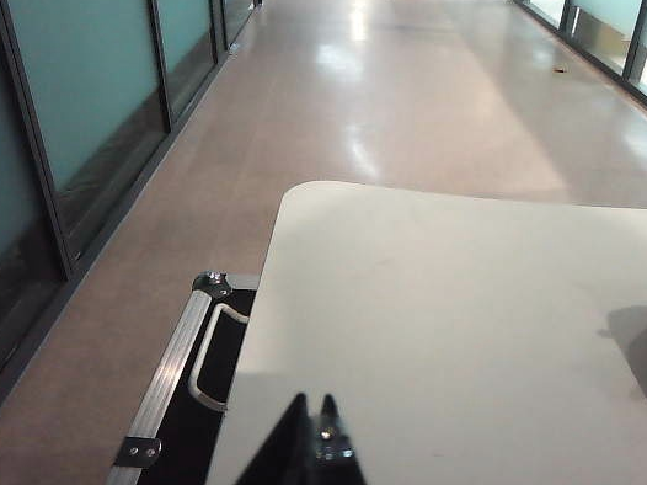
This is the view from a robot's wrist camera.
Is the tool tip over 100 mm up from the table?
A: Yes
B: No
A
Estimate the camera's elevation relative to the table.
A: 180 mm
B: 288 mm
B
